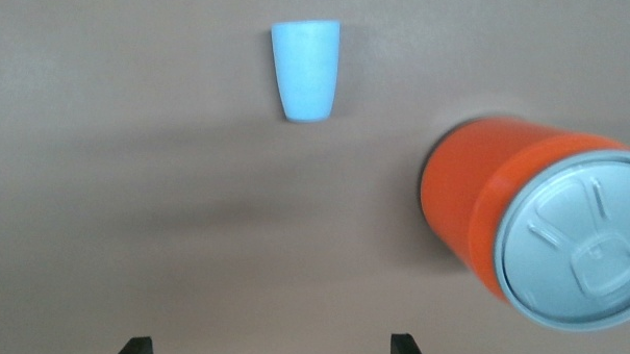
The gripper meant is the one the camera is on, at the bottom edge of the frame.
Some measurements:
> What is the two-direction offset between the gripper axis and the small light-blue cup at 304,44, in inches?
0.7 right; 7.3 up
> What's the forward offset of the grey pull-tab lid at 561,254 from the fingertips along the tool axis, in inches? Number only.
7.0
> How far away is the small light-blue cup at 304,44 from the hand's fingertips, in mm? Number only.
331
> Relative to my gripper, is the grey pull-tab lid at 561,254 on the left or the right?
right
